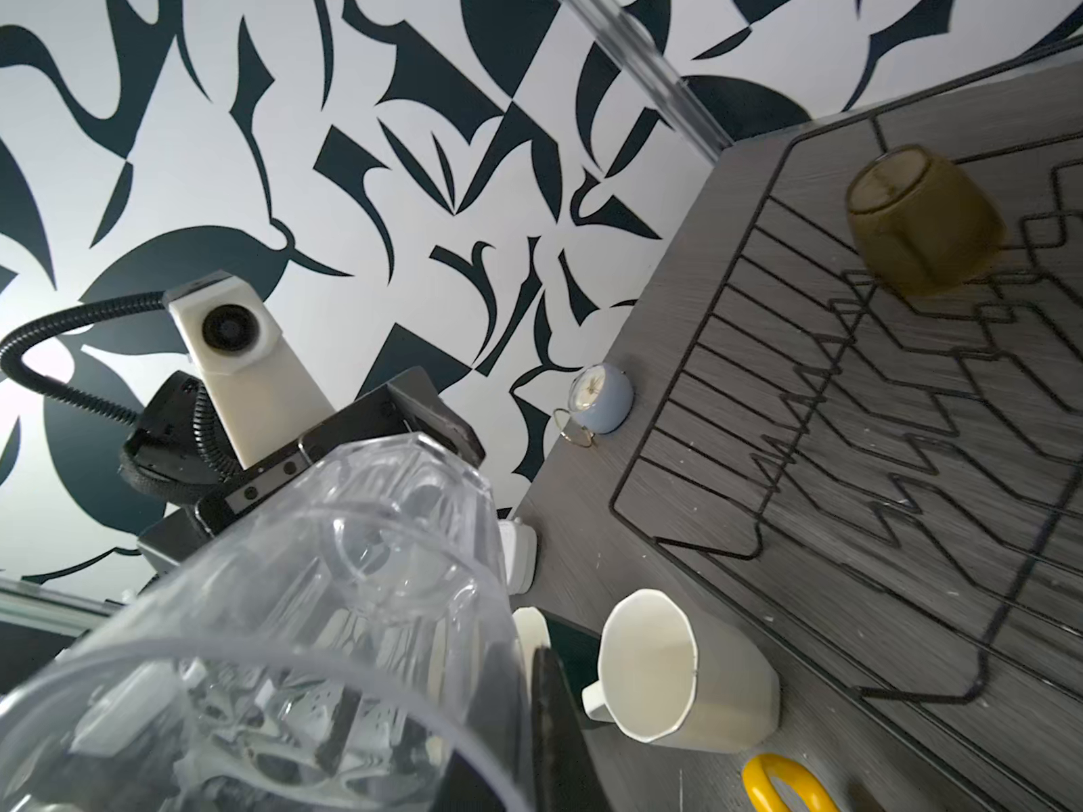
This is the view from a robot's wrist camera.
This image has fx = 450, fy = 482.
The yellow mug at <924, 218>, length end to end?
100 mm

Estimate how far the dish rack at <915, 475> lies from the yellow mug at <924, 218> in the physical scene.
160 mm

